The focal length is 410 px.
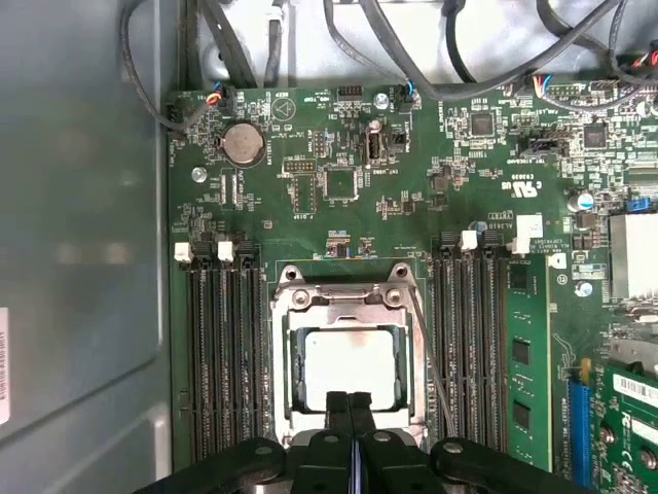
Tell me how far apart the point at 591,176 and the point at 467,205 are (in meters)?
0.066

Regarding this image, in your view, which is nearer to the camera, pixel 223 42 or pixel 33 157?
pixel 33 157

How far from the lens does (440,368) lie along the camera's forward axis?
0.204 m

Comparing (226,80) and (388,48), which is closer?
(388,48)

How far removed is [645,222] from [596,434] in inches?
4.11

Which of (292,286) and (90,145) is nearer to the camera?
(90,145)

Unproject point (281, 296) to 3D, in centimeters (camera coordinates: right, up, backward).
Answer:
(-2.3, -2.3, -20.4)

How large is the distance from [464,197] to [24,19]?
7.32 inches

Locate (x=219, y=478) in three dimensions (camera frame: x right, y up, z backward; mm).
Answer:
(-25, -52, -94)

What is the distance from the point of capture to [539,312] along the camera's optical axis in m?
0.177

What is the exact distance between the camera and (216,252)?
19.8 centimetres

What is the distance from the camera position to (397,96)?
209 mm

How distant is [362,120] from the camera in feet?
0.688

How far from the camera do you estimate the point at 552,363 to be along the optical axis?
0.675 feet

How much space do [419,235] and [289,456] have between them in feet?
0.428

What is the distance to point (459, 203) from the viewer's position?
20.8 cm

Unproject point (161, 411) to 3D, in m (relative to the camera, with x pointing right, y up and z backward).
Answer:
(-0.082, -0.079, -0.201)

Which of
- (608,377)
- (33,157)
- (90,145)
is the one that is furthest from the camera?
(608,377)

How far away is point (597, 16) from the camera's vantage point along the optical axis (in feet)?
0.621

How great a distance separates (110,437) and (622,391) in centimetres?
21.0

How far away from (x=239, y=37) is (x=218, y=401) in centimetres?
19.7

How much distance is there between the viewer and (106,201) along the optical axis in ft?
0.516

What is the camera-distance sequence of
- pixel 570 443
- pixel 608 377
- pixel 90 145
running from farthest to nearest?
pixel 570 443, pixel 608 377, pixel 90 145
